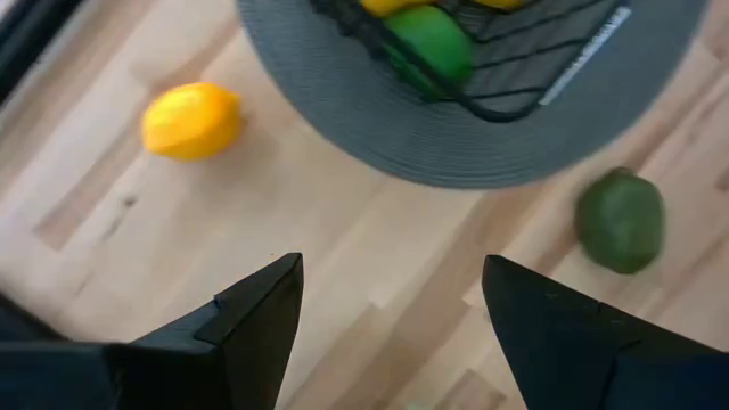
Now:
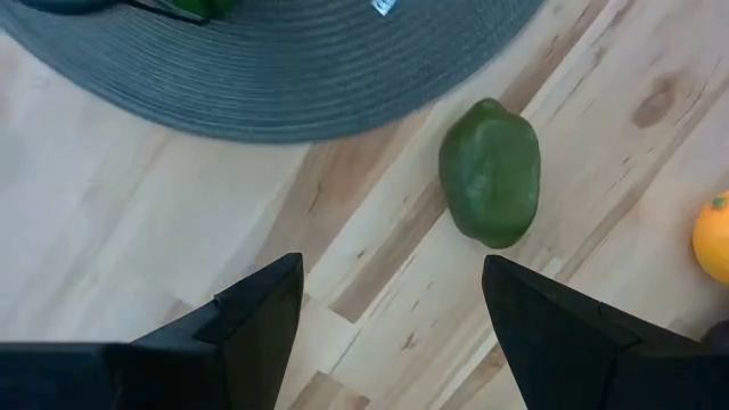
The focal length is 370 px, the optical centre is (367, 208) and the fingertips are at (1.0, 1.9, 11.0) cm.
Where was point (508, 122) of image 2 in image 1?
[640, 183]
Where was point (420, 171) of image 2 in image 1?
[559, 215]
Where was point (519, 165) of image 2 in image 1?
[649, 211]
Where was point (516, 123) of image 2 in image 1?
[646, 184]
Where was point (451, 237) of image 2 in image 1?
[578, 266]
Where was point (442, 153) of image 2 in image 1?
[582, 203]
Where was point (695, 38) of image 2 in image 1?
out of view
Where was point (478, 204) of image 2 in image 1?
[619, 239]
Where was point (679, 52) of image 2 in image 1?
out of view
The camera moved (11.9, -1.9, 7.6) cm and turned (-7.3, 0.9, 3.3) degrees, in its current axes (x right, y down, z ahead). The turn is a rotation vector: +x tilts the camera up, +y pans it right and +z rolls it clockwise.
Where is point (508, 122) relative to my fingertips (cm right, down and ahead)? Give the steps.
Same point in image 1: (640, 183)
Lens distortion: small
Without the rotation = (640, 183) rotated by (7.3, -0.9, -3.3) degrees = (633, 120)
Parallax in x = 633 - 508 = 125 px
Pixels from centre = 633 - 367 = 266 px
Depth = (focal length * move right - pixels from centre * move ahead) / parallax = (370 * 11.9 - 266 * 7.6) / 125 = (4403 - 2021.6) / 125 = 2381.4 / 125 = 19.1 cm
Right of the camera = (x - centre x) * depth / focal length = (508 - 367) * 19.1 / 370 = 7.3 cm
Down from the camera = (y - centre y) * depth / focal length = (122 - 208) * 19.1 / 370 = -4.4 cm
Offset = (right, down, depth) - fingertips = (7.3, -4.4, 19.1) - (1.0, 1.9, 11.0) = (6.3, -6.3, 8.1) cm
Would the fingertips close on that exact spot? no
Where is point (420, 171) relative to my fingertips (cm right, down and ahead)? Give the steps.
Same point in image 1: (559, 215)
Lens distortion: small
Without the rotation = (559, 215) rotated by (7.3, -0.9, -3.3) degrees = (552, 157)
Parallax in x = 552 - 420 = 132 px
Pixels from centre = 552 - 367 = 185 px
Depth = (focal length * move right - pixels from centre * move ahead) / parallax = (370 * 11.9 - 185 * 7.6) / 132 = (4403 - 1406) / 132 = 2997 / 132 = 22.7 cm
Right of the camera = (x - centre x) * depth / focal length = (420 - 367) * 22.7 / 370 = 3.3 cm
Down from the camera = (y - centre y) * depth / focal length = (171 - 208) * 22.7 / 370 = -2.3 cm
Offset = (right, down, depth) - fingertips = (3.3, -2.3, 22.7) - (1.0, 1.9, 11.0) = (2.3, -4.2, 11.7) cm
Would the fingertips close on that exact spot? no
